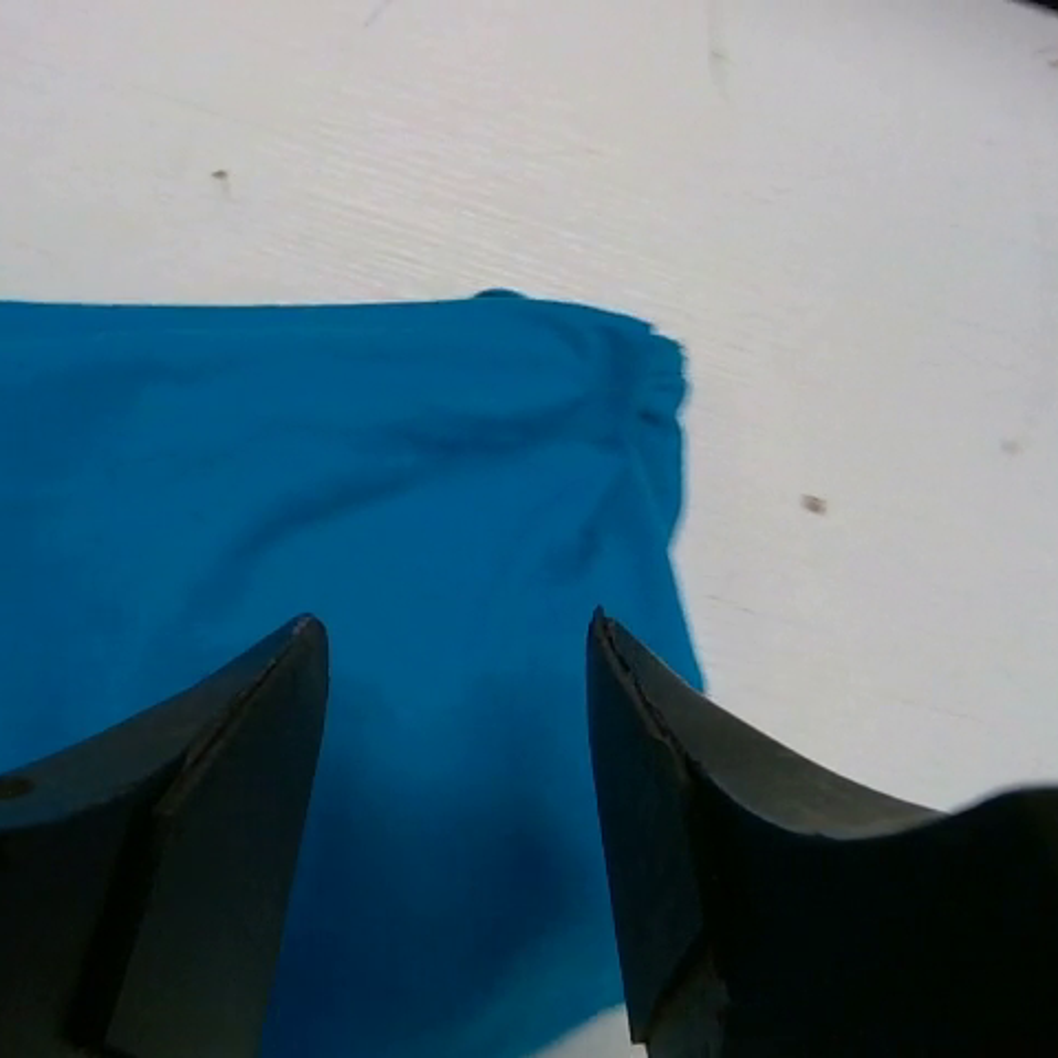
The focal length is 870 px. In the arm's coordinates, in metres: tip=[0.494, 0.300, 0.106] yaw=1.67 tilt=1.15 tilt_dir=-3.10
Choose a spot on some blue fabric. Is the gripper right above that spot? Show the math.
Blue fabric: pixel (58, 508)
Where the gripper would land: (436, 676)
Offset right in the picture ≈ -0.092 m
Offset up in the picture ≈ 0.037 m
Picture right, in the arm's axes = (cos(yaw), sin(yaw)) = (cos(1.67), sin(1.67)) = (-0.099, 0.995)
Picture up, in the arm's axes = (-sin(yaw), cos(yaw)) = (-0.995, -0.099)
Move = offset right * picture right + offset up * picture up = -0.092 * (-0.099, 0.995) + 0.037 * (-0.995, -0.099) = (-0.028, -0.095) m
New position = tip + move = (0.494, 0.300) + (-0.028, -0.095) = (0.466, 0.205) m
Distance to move = sqrt((-0.028)^2 + (-0.095)^2) = 0.099 m
Lined up (within 0.02 m)? 0.099 >= 0.02, so no
